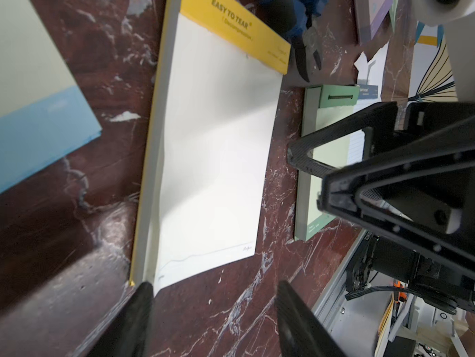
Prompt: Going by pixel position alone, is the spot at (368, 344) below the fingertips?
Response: Yes.

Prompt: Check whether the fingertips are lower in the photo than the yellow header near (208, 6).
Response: Yes.

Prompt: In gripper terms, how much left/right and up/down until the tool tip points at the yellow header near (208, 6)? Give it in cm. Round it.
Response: Roughly 0 cm left and 10 cm up.

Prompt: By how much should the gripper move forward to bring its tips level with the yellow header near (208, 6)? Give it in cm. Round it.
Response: Around 7 cm forward.

